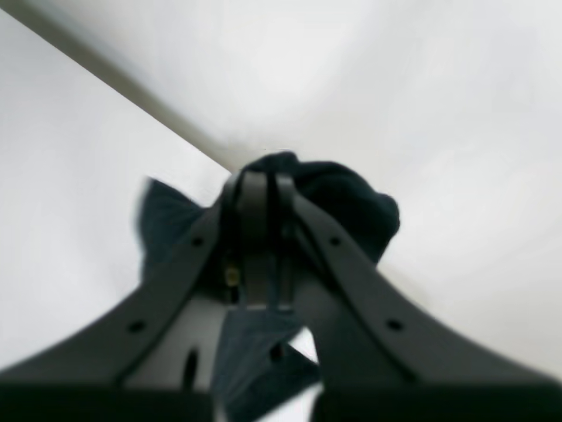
**Question:** Who is nearer to the camera, pixel (381, 91) or pixel (11, 339)?
**Answer:** pixel (11, 339)

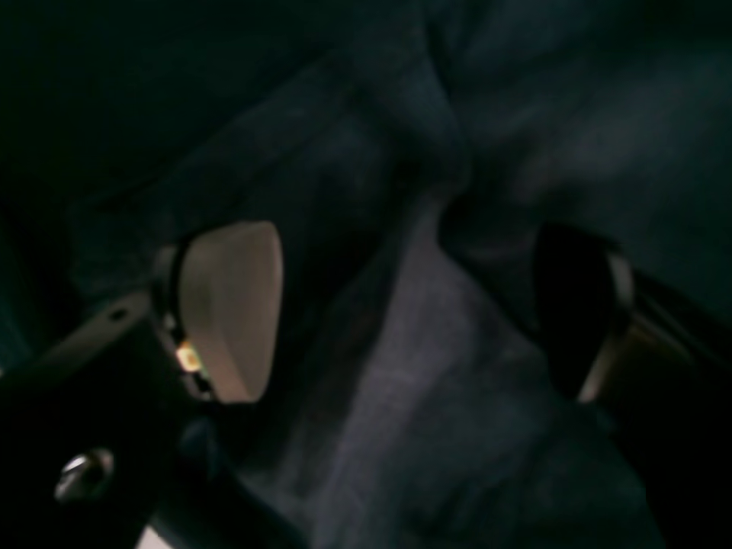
**Question:** Who is nearer to the camera, pixel (300, 32) or pixel (149, 117)?
**Answer:** pixel (300, 32)

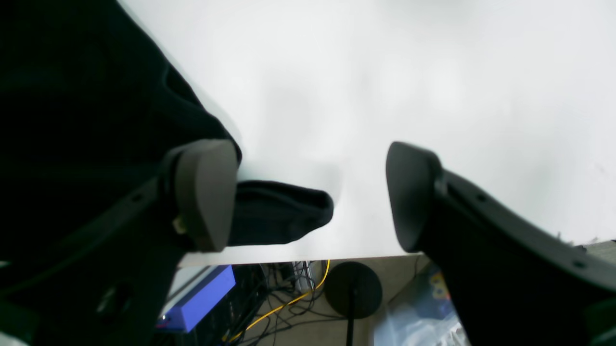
**Question:** Who is nearer to the camera, pixel (186, 282) or pixel (292, 313)?
**Answer:** pixel (186, 282)

